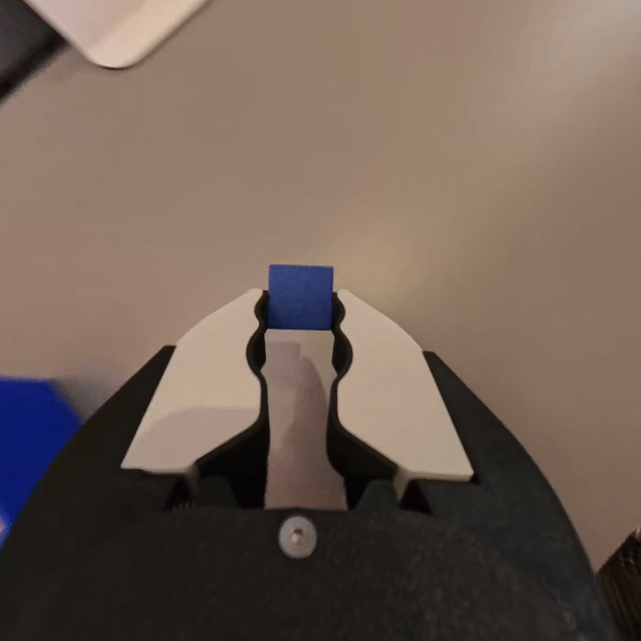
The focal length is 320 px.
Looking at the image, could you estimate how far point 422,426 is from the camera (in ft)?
0.241

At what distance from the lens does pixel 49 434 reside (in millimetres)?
191

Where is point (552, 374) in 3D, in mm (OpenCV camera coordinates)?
(164, 39, 239)

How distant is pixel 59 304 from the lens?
0.242 meters

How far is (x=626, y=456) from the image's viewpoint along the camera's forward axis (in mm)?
232

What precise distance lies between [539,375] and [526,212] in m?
0.123

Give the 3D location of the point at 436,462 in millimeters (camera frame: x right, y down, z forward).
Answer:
(23, 29, 66)

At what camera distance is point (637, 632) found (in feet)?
0.823

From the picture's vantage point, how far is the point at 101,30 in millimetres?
268

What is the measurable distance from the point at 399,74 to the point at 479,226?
14.5cm

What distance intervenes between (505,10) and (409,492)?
15.23 inches

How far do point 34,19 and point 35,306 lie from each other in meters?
0.268

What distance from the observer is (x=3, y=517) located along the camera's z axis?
5.12 inches

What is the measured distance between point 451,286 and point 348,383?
19.1 cm

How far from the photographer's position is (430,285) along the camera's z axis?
0.809 feet

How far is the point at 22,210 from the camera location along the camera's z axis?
251 millimetres

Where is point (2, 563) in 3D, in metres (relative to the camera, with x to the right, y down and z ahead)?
(-0.049, 0.037, 0.046)

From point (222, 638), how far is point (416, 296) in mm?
230
